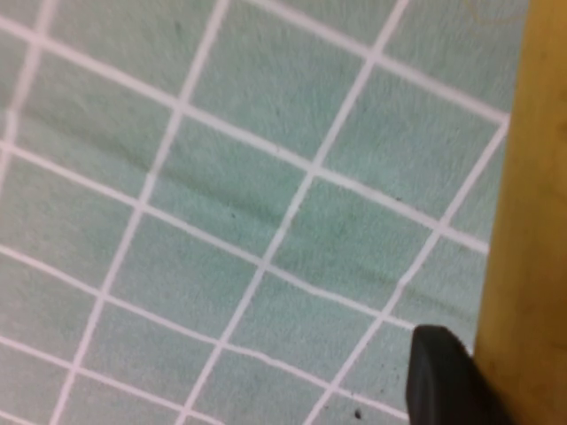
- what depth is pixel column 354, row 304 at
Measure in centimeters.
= 19.9
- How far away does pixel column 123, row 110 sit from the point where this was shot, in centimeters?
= 17.6
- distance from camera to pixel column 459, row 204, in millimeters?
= 182
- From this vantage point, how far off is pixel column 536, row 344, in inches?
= 3.3
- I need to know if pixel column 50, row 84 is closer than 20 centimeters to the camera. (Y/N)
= Y.
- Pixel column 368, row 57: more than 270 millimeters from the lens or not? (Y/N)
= N.
